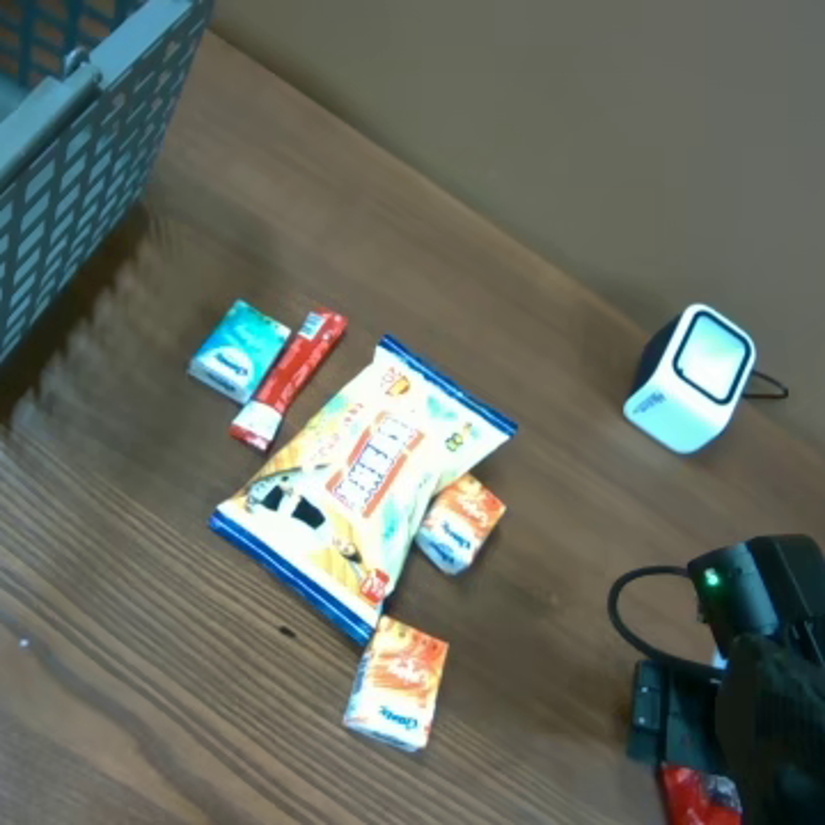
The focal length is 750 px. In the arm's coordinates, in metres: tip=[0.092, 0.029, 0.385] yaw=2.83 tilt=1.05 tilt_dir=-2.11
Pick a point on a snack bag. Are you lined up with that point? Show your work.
Snack bag: pixel (326, 514)
Going straight down, the gripper lands at: (82, 817)
Error right in the image ≈ 0.133 m
Error up in the image ≈ 0.196 m
Image right, in the arm's axes = (cos(yaw), sin(yaw)) = (cos(2.83), sin(2.83)) = (-0.952, 0.307)
Image up, in the arm's axes = (-sin(yaw), cos(yaw)) = (-0.307, -0.952)
Move = error right * image right + error up * image up = 0.133 * (-0.952, 0.307) + 0.196 * (-0.307, -0.952) = (-0.187, -0.146) m
Goal = tip + move = (0.092, 0.029) + (-0.187, -0.146) = (-0.095, -0.117) m
Length of the move = sqrt((-0.187)^2 + (-0.146)^2) = 0.237 m
Lined up (within 0.02 m)? 0.237 >= 0.02, so no
